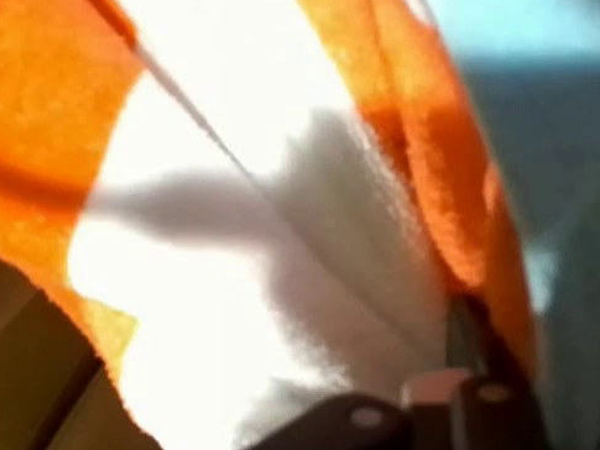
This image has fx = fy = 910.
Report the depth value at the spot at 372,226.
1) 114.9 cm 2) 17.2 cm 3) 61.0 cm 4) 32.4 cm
2) 17.2 cm
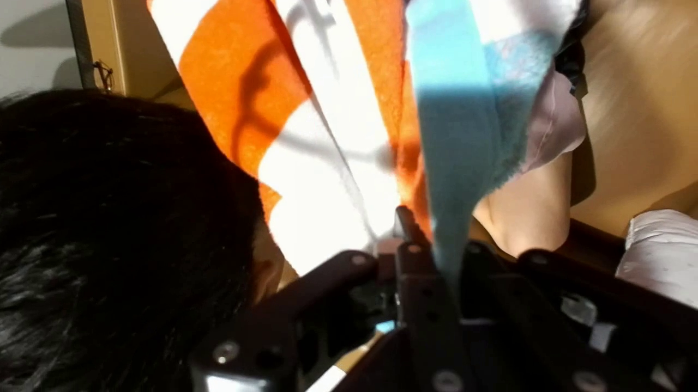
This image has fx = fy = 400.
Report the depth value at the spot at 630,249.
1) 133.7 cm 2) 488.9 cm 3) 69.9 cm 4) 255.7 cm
3) 69.9 cm
